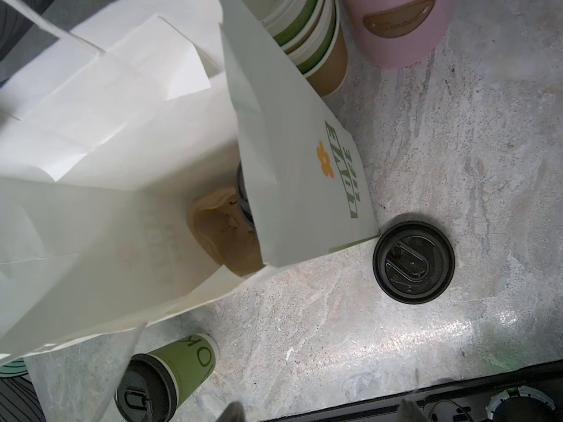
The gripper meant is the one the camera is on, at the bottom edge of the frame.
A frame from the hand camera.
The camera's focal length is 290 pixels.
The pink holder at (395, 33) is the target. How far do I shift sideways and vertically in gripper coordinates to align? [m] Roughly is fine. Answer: Right by 0.07m, up by 0.13m
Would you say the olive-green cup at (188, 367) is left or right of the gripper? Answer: Left
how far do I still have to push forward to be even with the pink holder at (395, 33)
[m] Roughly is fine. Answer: 0.25m
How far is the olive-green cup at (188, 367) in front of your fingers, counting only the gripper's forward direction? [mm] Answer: 222mm
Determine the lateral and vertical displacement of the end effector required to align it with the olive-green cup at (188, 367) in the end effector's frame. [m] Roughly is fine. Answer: Left by 0.17m, down by 0.22m
